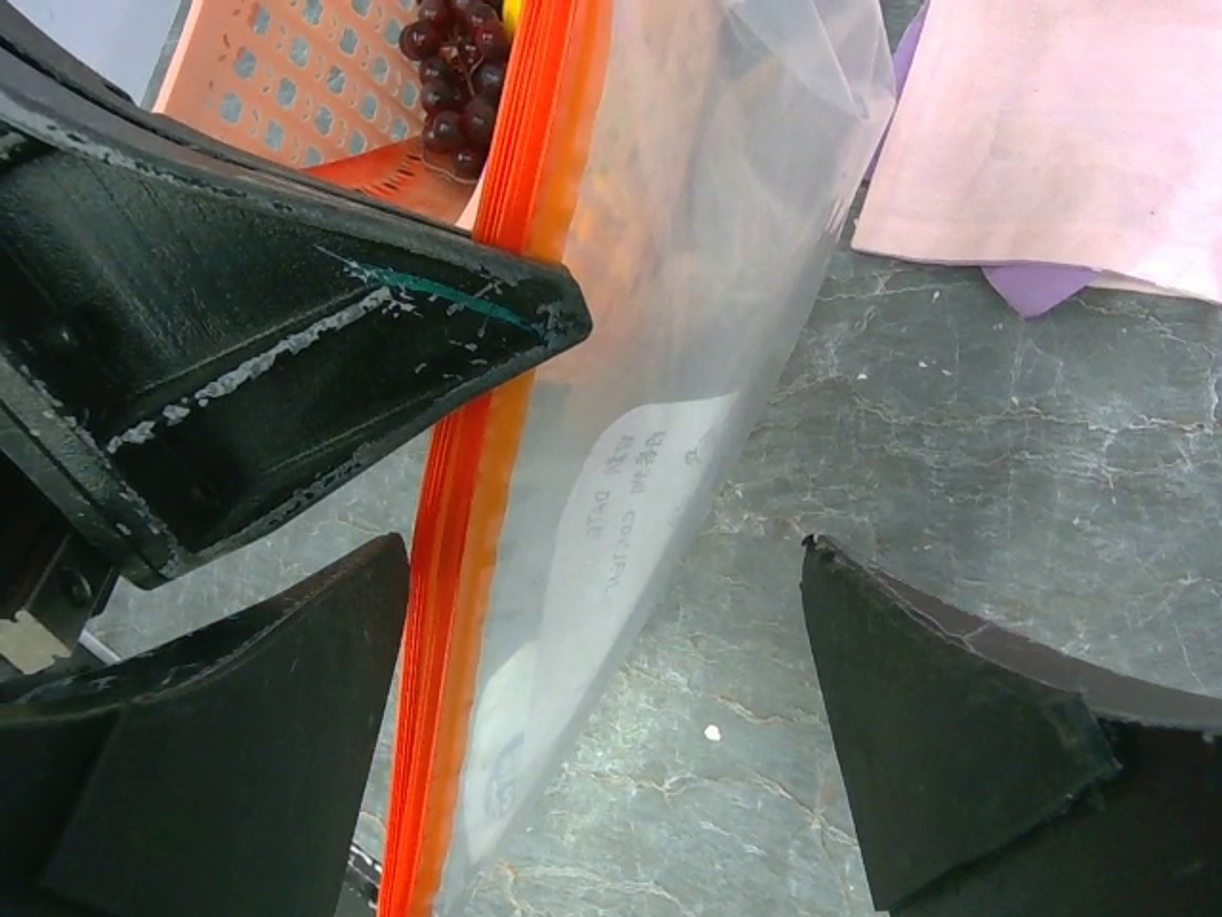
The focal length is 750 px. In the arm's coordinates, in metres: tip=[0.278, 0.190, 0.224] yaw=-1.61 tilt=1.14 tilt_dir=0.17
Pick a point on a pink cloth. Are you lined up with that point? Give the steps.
Pink cloth: at (1051, 119)
Where the gripper would land, going straight down: (797, 585)
Gap right in the picture: about 0.121 m
Gap up in the picture: about 0.195 m
Picture right, in the arm's axes = (cos(yaw), sin(yaw)) = (cos(-1.61), sin(-1.61)) = (-0.039, -0.999)
Picture up, in the arm's axes = (-sin(yaw), cos(yaw)) = (0.999, -0.039)
Move = gap right * picture right + gap up * picture up = 0.121 * (-0.039, -0.999) + 0.195 * (0.999, -0.039) = (0.190, -0.128) m
Target = tip + move = (0.278, 0.190) + (0.190, -0.128) = (0.468, 0.062) m
Distance to move = sqrt(0.190^2 + (-0.128)^2) = 0.229 m
Lined up (within 0.02 m)? 0.229 >= 0.02, so no
